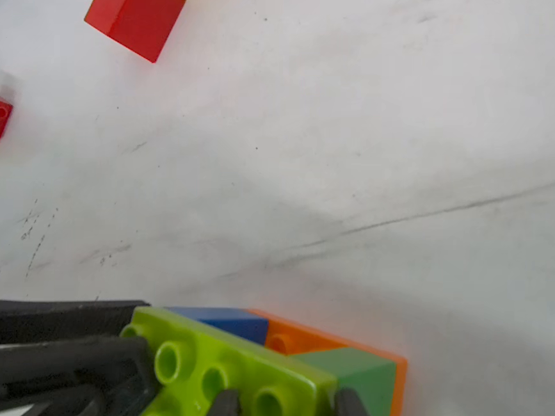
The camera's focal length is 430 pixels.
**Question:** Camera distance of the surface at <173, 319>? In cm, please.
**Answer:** 11.5 centimeters

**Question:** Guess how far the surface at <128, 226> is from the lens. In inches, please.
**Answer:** 9.0 inches

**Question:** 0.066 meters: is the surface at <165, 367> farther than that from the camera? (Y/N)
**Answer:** Y

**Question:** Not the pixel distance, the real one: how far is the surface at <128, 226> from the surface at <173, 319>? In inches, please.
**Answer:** 5.0 inches

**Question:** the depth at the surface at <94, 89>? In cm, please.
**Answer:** 27.7 centimeters

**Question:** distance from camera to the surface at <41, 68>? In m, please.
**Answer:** 0.327 meters

